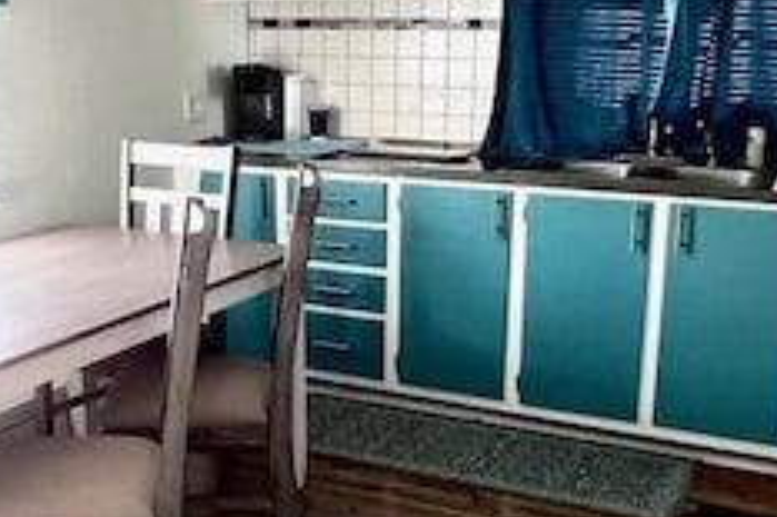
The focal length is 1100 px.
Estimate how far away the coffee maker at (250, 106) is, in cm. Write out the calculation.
Opposite edges: (253, 62), (253, 141)
Actual size ≈ 31.9 cm
Size in pixels = 141 − 62 = 79 px
Depth = focal length × actual size ÷ size in pixels = 1100 × 31.9 ÷ 79 = 444.2 cm
